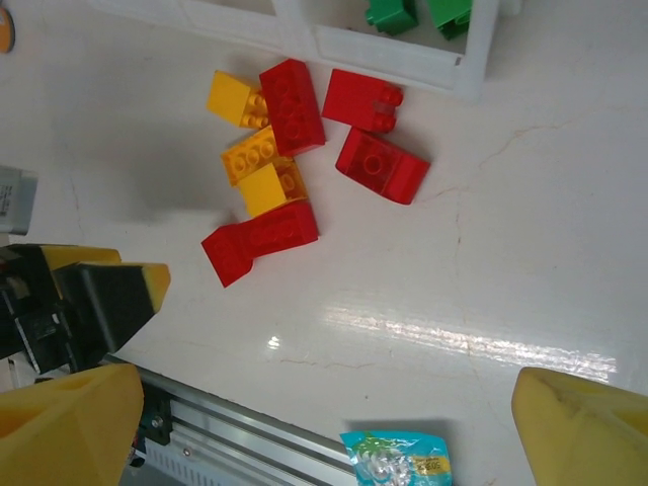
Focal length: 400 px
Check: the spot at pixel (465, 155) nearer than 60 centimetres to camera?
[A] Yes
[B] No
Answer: A
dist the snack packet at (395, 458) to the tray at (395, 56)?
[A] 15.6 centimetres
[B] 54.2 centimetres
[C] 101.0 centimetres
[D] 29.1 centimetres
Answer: D
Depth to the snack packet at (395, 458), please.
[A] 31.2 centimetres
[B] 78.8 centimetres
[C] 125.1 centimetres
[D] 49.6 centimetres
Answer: A
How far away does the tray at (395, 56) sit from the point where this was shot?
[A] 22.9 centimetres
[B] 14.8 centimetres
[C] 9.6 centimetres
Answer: A
